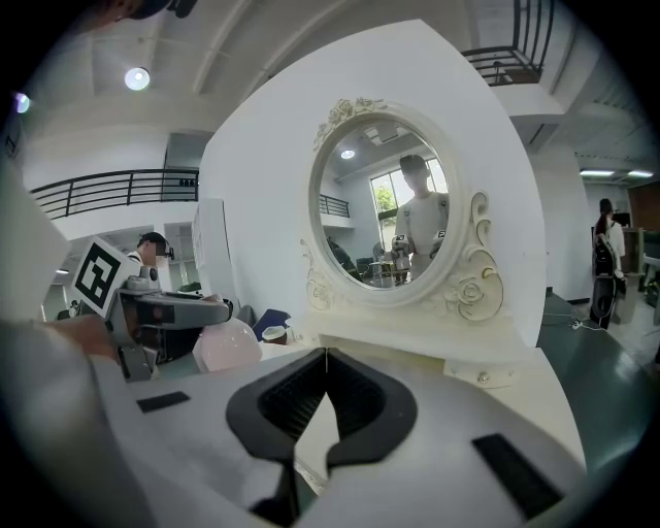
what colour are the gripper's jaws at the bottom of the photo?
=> the gripper's jaws are black.
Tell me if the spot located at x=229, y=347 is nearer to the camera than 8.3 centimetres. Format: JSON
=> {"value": false}
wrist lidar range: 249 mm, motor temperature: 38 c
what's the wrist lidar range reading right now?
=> the wrist lidar range reads 249 mm.
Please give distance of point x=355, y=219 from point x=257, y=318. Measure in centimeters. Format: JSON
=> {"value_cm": 112.2}
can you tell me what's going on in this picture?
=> it's a fisheye view over a gripper facing a white vanity with an ornate mirror, in a big indoor space with a few people around.
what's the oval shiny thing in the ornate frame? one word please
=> mirror
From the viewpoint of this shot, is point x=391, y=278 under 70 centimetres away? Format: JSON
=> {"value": true}
